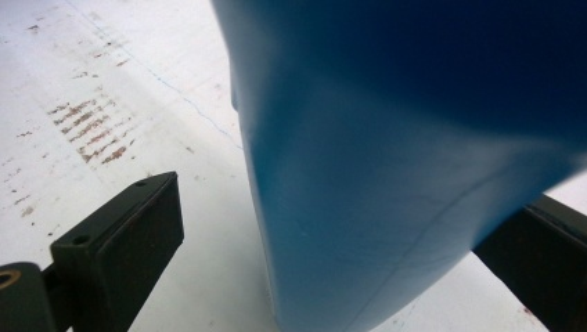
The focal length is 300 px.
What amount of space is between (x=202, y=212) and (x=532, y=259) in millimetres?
151

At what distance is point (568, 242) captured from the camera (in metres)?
0.06

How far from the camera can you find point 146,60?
24.9 centimetres

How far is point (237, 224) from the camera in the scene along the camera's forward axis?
17.2 centimetres

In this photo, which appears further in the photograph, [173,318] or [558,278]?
[173,318]

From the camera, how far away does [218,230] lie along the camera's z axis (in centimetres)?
16.9

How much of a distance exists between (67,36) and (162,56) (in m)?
0.09

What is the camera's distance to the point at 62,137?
201 millimetres

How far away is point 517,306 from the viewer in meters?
0.15

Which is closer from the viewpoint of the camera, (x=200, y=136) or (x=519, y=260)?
(x=519, y=260)

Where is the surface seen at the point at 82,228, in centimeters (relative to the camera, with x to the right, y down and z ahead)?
(-4.5, 1.3, 6.3)

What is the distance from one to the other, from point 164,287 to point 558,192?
0.24 m

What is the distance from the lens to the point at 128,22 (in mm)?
277

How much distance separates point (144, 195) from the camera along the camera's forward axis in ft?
0.26

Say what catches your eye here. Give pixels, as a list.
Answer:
- bottle (388, 152)

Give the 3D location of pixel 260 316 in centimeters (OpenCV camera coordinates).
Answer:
(-1.6, 7.3, 14.6)

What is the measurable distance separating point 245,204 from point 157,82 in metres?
0.13

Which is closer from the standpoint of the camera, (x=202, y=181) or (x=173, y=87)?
(x=202, y=181)
